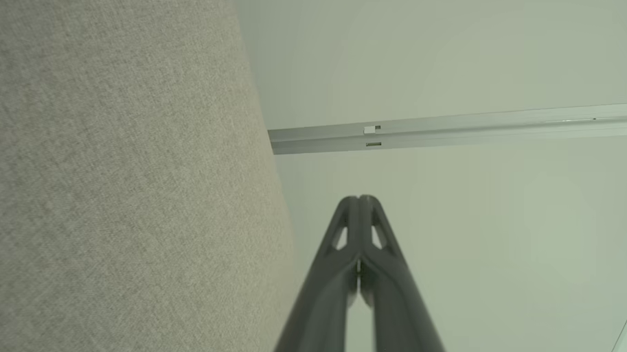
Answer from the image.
**Question:** I want to know how far pixel (411, 234) is from the camera. Reply in plain English.
**Answer:** Around 33.0 inches.

**Question:** I want to know how far pixel (246, 186) is from the camera. Reply in plain English.
**Answer:** Around 13.1 inches.

**Question:** I want to know how far pixel (330, 136) is from the camera. Reply in plain English.
**Answer:** Around 29.6 inches.

**Question:** I want to know how far pixel (339, 36) is from the camera. Reply in plain English.
**Answer:** Around 25.0 inches.

